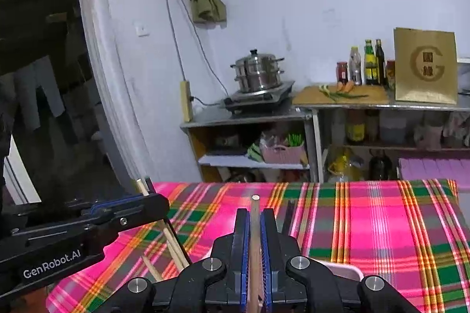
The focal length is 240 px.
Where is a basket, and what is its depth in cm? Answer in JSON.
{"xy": [278, 153], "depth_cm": 119.3}
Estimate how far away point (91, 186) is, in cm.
234.5
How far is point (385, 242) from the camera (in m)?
0.330
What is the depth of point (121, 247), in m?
0.441
